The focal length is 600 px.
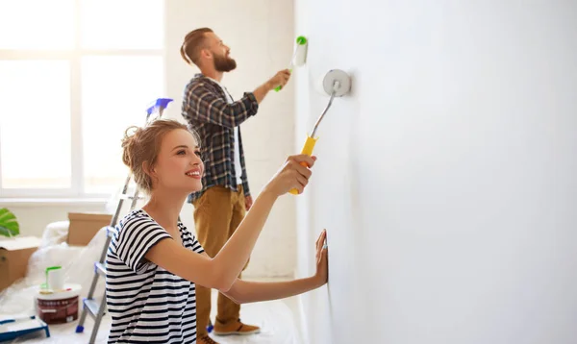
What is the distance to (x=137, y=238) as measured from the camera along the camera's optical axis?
3.91 feet

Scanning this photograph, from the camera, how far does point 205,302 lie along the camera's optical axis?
2479 mm

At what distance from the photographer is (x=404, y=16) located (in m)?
0.62

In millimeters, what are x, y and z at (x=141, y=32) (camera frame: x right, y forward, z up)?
(-1140, 4684, 1088)

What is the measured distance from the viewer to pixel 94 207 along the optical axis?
14.9 ft

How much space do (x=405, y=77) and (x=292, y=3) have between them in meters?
3.89

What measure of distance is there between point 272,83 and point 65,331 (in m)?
1.68

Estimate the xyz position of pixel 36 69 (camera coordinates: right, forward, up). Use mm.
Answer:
(-1982, 4730, 804)

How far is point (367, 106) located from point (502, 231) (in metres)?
0.49

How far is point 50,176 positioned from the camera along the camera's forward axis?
4.75 meters

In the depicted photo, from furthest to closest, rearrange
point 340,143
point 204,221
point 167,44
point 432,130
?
point 167,44, point 204,221, point 340,143, point 432,130

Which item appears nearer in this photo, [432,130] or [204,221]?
[432,130]

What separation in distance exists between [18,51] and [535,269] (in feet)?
16.3

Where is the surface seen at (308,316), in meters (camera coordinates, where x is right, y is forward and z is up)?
(0.08, 2.40, -0.58)

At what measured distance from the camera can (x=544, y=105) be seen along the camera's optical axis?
307 millimetres

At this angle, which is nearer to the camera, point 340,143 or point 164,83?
point 340,143

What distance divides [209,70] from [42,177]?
269 cm

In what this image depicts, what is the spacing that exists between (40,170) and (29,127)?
35 cm

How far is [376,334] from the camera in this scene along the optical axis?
2.59 ft

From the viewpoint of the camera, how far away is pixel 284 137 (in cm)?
436

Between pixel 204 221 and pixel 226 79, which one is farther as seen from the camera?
pixel 226 79

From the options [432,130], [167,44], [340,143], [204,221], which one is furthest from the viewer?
[167,44]

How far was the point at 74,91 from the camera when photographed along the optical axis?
15.2 feet
